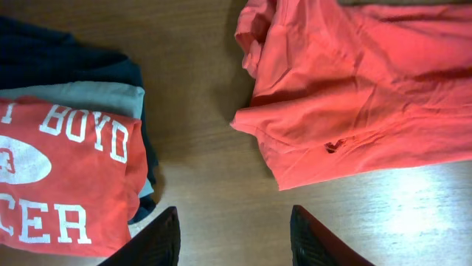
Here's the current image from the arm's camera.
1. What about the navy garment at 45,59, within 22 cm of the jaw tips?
nope
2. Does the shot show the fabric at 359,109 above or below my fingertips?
above
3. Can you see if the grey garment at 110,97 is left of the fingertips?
yep
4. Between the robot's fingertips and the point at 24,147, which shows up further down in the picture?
the robot's fingertips
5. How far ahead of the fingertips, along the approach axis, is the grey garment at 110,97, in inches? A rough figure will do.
8 in
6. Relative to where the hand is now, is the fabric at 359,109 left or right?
right
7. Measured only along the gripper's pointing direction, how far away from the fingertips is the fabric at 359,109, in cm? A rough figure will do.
24 cm
